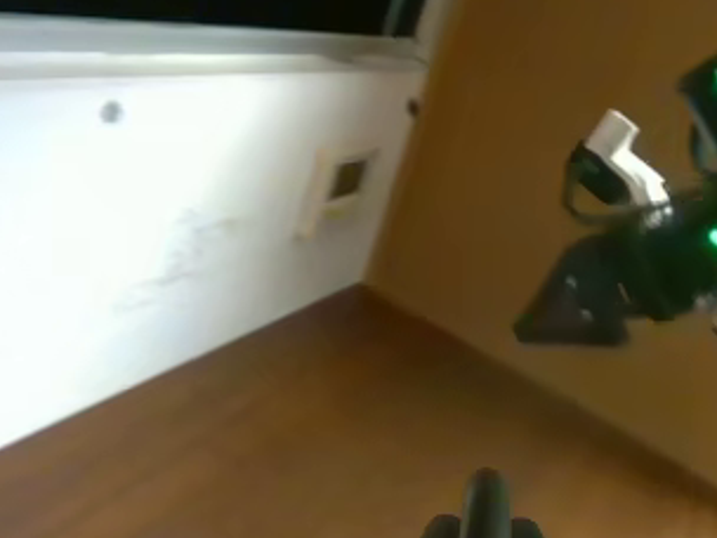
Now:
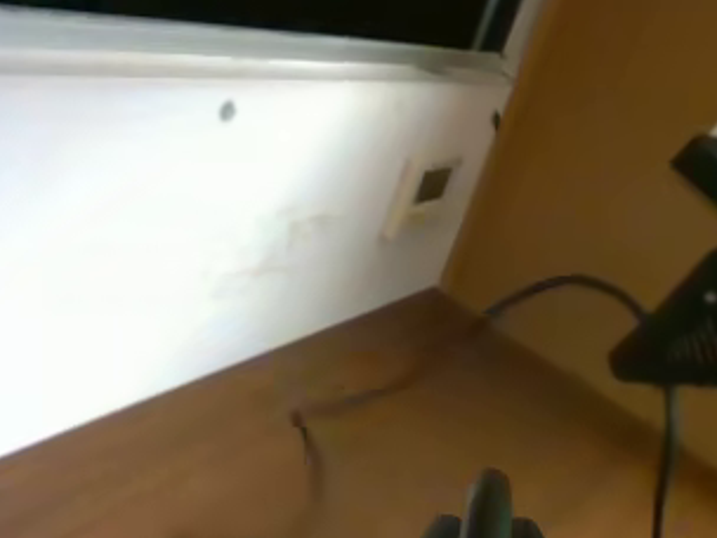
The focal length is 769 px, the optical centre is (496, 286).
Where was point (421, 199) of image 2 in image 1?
[336, 194]
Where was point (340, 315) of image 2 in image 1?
[260, 319]
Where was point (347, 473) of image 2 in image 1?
[272, 488]
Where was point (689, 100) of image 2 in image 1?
[608, 80]
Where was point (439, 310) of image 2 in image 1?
[367, 306]
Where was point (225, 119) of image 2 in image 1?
[110, 121]
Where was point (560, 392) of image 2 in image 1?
[493, 384]
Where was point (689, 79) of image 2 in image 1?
[606, 58]
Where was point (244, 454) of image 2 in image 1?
[158, 477]
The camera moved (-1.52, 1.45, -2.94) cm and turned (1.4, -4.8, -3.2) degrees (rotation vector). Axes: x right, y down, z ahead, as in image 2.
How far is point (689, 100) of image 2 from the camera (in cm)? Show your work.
In image 1: (608, 80)
Lens distortion: small
With the camera's turn undone = (608, 80) rotated by (-1.4, 4.8, 3.2) degrees = (685, 105)
Disparity in y = 105 - 100 = 5 px, too small to triangulate
Estimated depth ≈ 106.0 cm
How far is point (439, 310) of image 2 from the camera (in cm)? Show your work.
In image 1: (367, 306)
Lens distortion: small
With the camera's turn undone = (367, 306) rotated by (-1.4, 4.8, 3.2) degrees = (431, 319)
Disparity in y = 319 - 310 = 9 px, too small to triangulate
Estimated depth ≈ 125.4 cm
